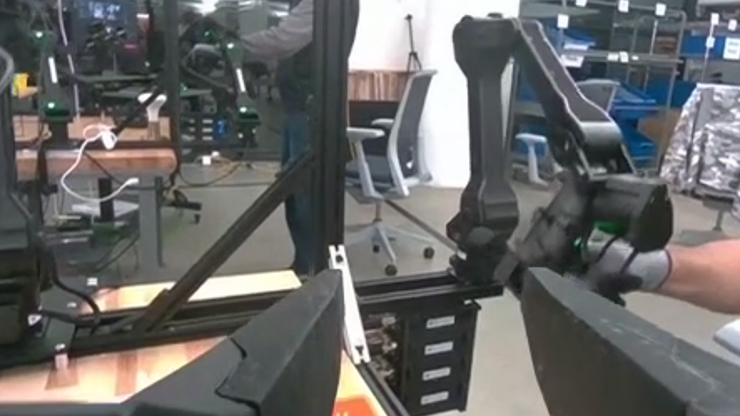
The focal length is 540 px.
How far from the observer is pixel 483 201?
776mm

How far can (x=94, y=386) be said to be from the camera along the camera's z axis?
57.6cm

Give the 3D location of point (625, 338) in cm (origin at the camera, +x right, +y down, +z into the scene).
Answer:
(3.5, 1.8, 7.3)

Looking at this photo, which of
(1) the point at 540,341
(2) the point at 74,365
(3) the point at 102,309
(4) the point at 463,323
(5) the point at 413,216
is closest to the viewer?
(1) the point at 540,341

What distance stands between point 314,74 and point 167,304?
12.78 inches

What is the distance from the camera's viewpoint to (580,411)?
8.1 centimetres

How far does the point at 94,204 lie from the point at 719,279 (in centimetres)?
294.6

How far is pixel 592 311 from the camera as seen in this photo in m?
0.083

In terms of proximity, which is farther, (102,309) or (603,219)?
(102,309)

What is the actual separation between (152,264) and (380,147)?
133.7 cm

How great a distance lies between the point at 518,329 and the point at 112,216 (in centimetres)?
213.7

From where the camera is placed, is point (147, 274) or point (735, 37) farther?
point (735, 37)

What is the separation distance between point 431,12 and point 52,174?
10.394ft

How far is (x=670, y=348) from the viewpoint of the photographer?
7.0 cm

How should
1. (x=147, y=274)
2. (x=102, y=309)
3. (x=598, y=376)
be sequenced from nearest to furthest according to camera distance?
(x=598, y=376) → (x=102, y=309) → (x=147, y=274)

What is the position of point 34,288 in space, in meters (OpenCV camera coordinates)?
(-0.369, 0.088, 0.608)

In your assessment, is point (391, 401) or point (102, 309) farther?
point (102, 309)

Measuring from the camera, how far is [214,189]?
384.1cm

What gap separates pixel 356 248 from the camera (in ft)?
11.093

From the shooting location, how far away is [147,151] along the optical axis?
5.898 feet

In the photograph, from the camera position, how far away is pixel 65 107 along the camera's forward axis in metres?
1.891

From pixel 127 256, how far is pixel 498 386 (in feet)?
5.914

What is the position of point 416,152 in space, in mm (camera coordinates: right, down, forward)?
(272, -317, 3103)
